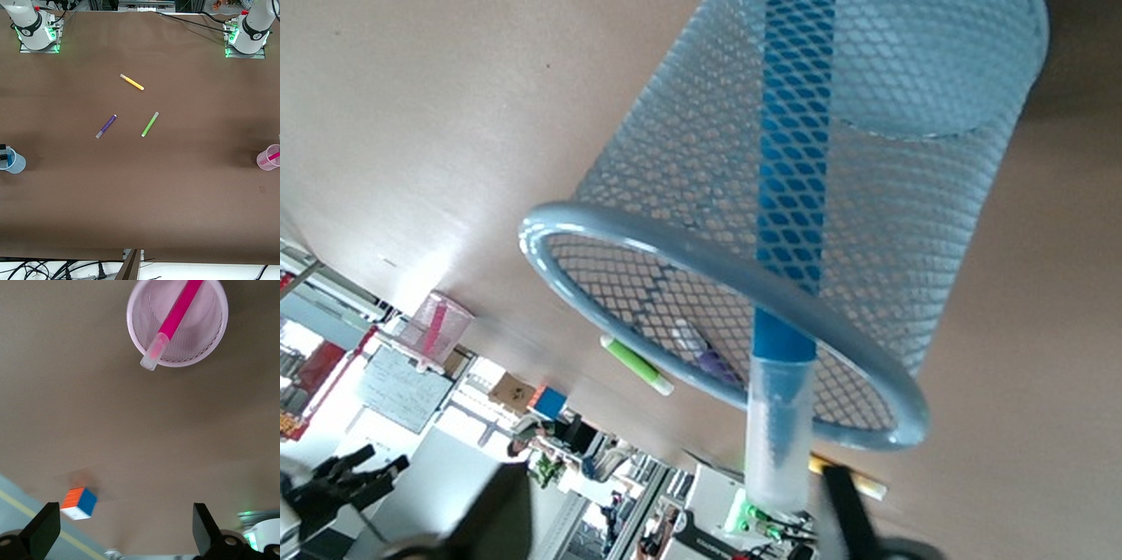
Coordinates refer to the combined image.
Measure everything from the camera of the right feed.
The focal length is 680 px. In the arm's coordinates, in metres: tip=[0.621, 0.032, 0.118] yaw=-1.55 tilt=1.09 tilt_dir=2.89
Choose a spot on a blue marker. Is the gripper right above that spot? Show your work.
Blue marker: pixel (790, 265)
Where the gripper would land: (734, 388)
Gap right in the image ≈ 0.007 m
Gap up in the image ≈ 0.078 m
Image right, in the arm's axes = (cos(yaw), sin(yaw)) = (cos(-1.55), sin(-1.55)) = (0.021, -1.000)
Image up, in the arm's axes = (-sin(yaw), cos(yaw)) = (1.000, 0.021)
Move = gap right × image right + gap up × image up = 0.007 × (0.021, -1.000) + 0.078 × (1.000, 0.021) = (0.078, -0.005) m
Target = tip + move = (0.621, 0.032) + (0.078, -0.005) = (0.699, 0.027) m
Distance to move = √(0.078² + (-0.005)²) = 0.078 m
Lined up (within 0.02 m)? 0.078 ≥ 0.02, so no
